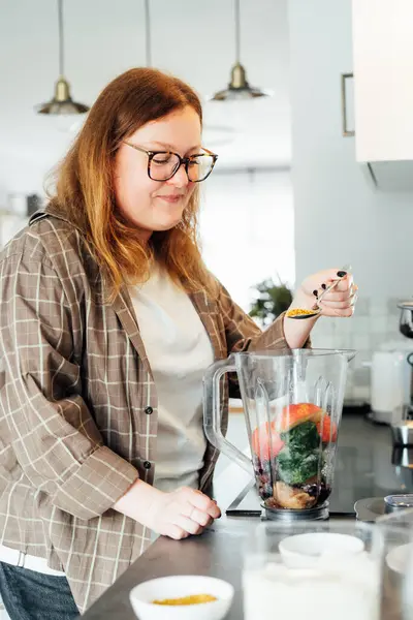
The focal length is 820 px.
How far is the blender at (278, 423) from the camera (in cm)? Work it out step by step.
Edge pixels: (281, 352), (281, 518)
Actual size ≈ 20.3 cm
Size in the image = 518 - 352 = 166 px
Depth = focal length · actual size / size in the image = 820 · 20.3 / 166 = 100.3 cm
